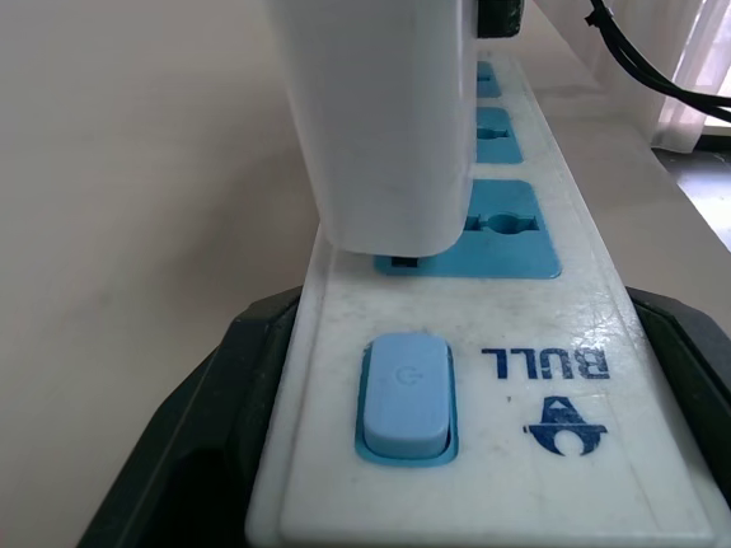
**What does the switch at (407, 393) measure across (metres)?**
Approximately 0.011 metres.

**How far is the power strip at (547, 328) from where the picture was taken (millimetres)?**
It's roughly 77 millimetres from the lens.

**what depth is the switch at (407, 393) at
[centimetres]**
Close to 6.5 centimetres.

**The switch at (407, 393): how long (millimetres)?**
17 millimetres end to end.

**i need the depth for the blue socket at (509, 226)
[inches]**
Roughly 4.0 inches.

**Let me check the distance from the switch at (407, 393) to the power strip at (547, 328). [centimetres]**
Best guess: 2.6 centimetres.

